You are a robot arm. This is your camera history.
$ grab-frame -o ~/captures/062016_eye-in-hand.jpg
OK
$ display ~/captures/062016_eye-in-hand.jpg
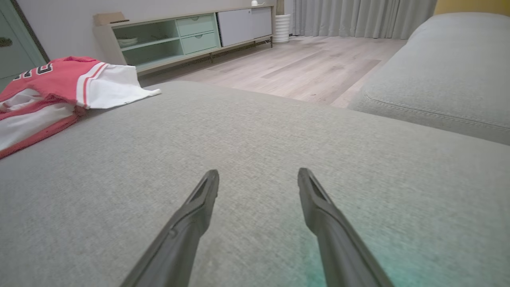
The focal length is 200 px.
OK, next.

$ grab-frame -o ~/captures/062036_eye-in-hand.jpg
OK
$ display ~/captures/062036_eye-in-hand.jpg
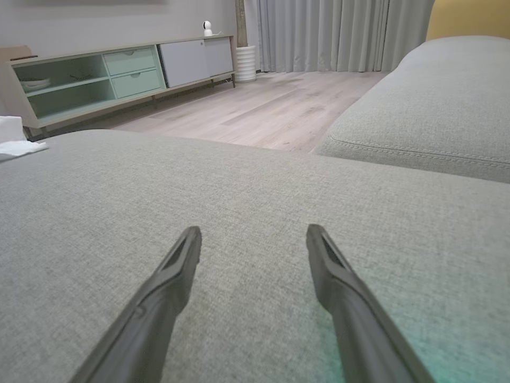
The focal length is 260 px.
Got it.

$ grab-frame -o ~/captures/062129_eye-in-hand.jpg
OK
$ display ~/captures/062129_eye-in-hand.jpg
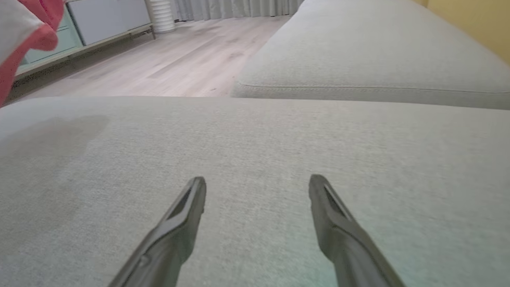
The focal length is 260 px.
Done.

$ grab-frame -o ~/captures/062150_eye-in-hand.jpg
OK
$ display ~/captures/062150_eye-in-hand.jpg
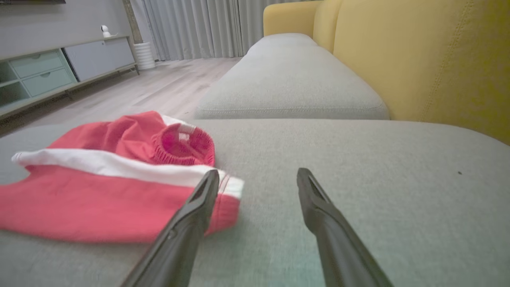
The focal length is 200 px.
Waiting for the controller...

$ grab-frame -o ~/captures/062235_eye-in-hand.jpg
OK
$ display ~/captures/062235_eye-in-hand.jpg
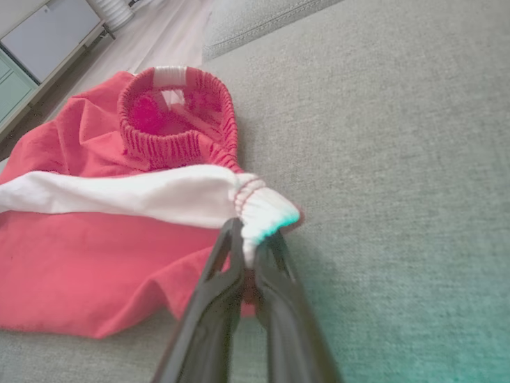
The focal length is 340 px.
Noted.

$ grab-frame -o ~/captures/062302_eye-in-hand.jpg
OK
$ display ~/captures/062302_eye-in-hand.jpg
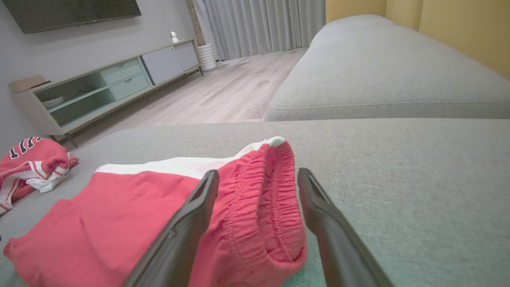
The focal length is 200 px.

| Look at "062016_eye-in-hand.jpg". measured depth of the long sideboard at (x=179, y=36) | 1.76 metres |
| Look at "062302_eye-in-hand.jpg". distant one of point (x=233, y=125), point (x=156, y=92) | point (x=156, y=92) |
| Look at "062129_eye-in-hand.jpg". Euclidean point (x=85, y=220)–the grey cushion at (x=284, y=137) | 0.18 metres |
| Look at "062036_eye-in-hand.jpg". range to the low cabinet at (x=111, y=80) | 1.85 metres |
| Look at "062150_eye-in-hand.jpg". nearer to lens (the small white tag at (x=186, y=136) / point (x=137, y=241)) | point (x=137, y=241) |
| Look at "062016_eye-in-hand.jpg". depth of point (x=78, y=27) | 1.47 metres |
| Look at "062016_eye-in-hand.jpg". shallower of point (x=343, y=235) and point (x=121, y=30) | point (x=343, y=235) |
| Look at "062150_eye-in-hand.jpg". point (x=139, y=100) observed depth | 1.75 metres |
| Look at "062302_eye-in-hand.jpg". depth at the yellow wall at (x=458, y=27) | 0.65 metres |
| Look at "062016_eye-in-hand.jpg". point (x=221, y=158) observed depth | 0.17 metres |
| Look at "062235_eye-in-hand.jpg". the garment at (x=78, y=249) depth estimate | 0.18 metres |
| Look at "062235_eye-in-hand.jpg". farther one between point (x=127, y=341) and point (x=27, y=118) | point (x=27, y=118) |
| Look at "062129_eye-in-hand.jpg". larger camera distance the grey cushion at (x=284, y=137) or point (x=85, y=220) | the grey cushion at (x=284, y=137) |
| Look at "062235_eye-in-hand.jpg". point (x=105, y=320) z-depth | 0.15 metres |
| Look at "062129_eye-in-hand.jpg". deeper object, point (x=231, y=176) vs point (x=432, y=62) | point (x=432, y=62) |
